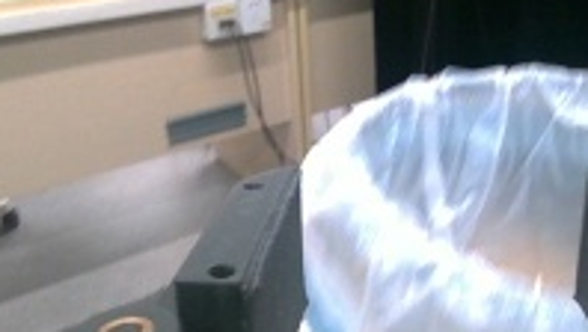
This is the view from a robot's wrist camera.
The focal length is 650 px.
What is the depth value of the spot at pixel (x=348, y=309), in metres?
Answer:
0.216
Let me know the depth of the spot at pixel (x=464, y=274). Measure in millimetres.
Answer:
187
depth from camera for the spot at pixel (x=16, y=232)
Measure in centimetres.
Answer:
196.3
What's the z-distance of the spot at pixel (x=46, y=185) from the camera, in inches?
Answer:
59.0
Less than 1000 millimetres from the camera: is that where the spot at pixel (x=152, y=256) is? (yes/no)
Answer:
no
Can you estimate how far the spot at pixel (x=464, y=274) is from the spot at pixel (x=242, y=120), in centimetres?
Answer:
153.2
